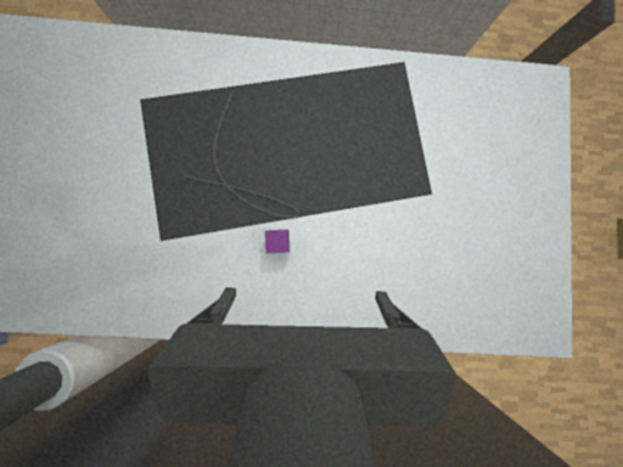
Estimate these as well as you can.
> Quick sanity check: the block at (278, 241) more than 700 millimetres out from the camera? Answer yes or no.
no
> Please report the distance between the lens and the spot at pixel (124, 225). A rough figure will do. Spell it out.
four hundred twelve millimetres
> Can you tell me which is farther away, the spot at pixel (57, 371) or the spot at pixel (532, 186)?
the spot at pixel (532, 186)
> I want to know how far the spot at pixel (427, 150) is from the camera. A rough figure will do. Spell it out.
four hundred forty-three millimetres
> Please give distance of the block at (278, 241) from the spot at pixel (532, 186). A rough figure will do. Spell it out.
four hundred seventy millimetres
